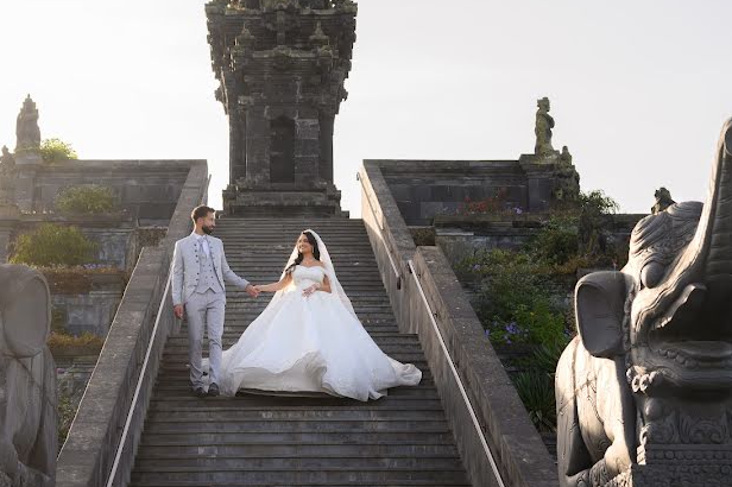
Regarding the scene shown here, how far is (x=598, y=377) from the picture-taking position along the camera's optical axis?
7.31 meters

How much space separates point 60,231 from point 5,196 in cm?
602

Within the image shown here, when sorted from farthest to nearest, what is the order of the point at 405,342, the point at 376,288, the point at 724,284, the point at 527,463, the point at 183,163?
the point at 183,163
the point at 376,288
the point at 405,342
the point at 527,463
the point at 724,284

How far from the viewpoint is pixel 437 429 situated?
36.7ft

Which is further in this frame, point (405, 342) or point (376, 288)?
point (376, 288)

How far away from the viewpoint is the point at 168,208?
992 inches

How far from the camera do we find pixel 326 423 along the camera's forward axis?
11185 millimetres

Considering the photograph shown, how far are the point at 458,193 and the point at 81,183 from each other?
7524 millimetres

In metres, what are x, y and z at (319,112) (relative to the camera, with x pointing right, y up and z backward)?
(-1.03, 2.87, -28.39)

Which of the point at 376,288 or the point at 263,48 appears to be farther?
the point at 263,48

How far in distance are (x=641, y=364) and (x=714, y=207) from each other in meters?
0.93

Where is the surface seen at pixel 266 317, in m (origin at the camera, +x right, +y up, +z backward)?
(-0.97, -0.72, -12.63)

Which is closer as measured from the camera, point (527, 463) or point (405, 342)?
point (527, 463)

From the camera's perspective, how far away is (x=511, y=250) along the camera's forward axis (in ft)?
67.3

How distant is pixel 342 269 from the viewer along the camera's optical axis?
17.7 metres

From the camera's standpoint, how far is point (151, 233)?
58.7 ft

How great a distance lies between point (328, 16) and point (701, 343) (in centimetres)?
2397

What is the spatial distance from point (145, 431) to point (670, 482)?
558 centimetres

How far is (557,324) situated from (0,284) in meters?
9.04

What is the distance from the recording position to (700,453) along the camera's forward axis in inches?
262

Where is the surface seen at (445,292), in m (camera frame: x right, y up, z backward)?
(0.78, -0.49, -12.91)

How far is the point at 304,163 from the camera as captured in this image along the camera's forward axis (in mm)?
28030

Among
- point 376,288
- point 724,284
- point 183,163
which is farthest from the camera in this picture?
point 183,163
